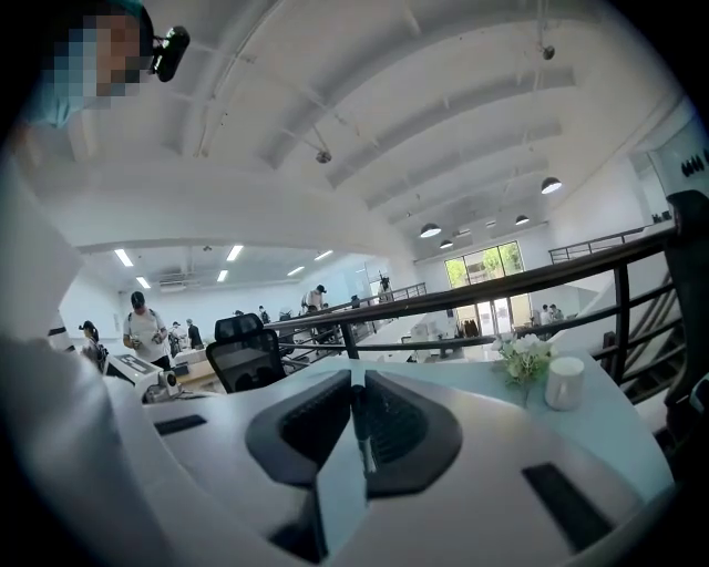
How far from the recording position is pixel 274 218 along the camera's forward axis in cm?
255.3

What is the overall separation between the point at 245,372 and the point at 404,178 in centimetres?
510.7

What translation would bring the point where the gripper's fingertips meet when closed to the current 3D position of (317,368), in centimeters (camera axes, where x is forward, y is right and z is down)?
(76.7, -21.5, 40.4)

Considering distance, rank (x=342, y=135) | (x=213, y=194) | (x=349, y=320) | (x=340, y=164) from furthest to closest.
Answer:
(x=340, y=164)
(x=342, y=135)
(x=213, y=194)
(x=349, y=320)

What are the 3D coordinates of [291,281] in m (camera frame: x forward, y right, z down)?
(6.065, -2.447, -0.187)

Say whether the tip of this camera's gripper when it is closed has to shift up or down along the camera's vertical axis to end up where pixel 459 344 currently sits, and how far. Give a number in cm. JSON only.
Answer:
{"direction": "down", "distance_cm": 21.0}

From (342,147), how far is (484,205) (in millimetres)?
5155

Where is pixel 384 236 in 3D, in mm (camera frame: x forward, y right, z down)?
(5479, 947, -1704)

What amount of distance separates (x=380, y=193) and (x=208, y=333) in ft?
21.761

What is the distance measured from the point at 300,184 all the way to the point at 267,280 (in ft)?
11.940

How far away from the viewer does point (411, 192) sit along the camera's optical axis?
173.19 inches

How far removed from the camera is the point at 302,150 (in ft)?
8.054

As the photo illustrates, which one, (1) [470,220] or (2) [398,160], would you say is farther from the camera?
(1) [470,220]

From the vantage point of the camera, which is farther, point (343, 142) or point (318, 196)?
point (318, 196)

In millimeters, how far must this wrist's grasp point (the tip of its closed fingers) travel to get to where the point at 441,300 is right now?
668

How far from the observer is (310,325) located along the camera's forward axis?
1220 millimetres

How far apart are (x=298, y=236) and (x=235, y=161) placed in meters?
1.738

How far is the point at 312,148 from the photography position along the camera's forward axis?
2.519 meters

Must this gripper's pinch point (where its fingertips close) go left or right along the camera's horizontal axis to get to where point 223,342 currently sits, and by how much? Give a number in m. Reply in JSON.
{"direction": "left", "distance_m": 0.915}

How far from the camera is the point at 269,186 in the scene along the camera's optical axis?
255.7 cm

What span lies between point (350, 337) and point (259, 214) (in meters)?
2.504

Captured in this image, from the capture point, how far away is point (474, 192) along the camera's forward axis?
13.598 feet

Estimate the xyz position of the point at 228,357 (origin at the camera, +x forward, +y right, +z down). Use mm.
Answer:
(935, -878, 482)

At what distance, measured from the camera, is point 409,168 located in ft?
11.892

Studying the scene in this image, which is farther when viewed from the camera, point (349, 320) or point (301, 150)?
point (301, 150)

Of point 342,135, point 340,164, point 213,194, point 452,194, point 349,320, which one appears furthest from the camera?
point 452,194

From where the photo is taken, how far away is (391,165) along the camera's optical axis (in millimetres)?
3453
